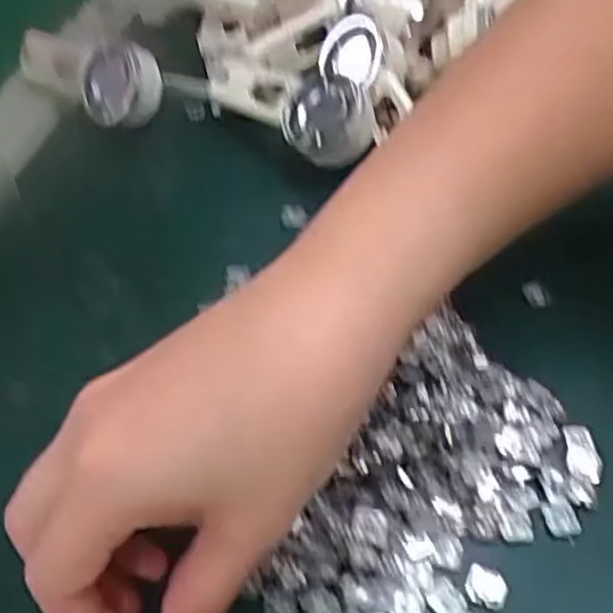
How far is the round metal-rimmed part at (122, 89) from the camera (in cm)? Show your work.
Edges: (122, 41), (122, 126)
Actual size ~ 4.4 cm
Size in the image = 126 - 41 = 85 px
Focal length ~ 810 px
Depth = focal length * actual size / size in the image = 810 * 4.4 / 85 = 41.9 cm
